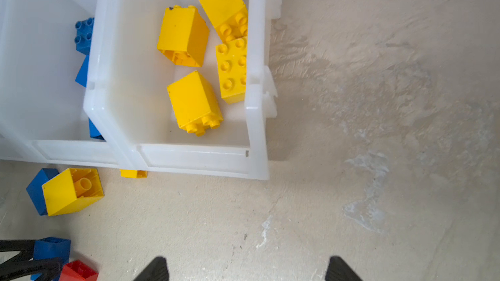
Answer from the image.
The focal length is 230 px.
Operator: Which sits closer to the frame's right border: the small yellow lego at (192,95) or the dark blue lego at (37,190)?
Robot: the small yellow lego
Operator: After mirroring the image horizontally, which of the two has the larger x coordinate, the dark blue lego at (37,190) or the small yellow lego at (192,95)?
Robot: the dark blue lego
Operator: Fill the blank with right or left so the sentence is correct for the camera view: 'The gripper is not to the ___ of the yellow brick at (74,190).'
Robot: left
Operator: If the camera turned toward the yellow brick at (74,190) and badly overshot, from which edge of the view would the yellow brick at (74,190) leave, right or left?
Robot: right
